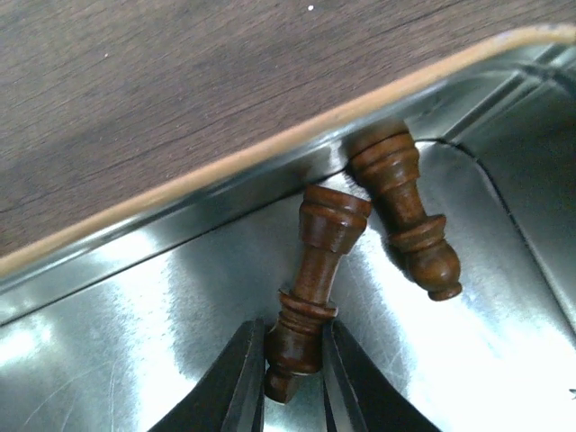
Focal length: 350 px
From the look of it, the point at (436, 400) is 99 millimetres from the camera.
The point at (410, 229) has a depth from the camera of 91 millimetres.
The distance between the lens and the point at (157, 397) is 104 millimetres.
Looking at the point at (337, 373) and the point at (42, 148), what sits nearer the lens is the point at (337, 373).
Along the camera's viewing axis, the point at (17, 121) is 117 millimetres out.
The scene depth at the point at (193, 365) is 104 millimetres.
Between the point at (157, 397) and the point at (42, 148), the distance is 88 millimetres.
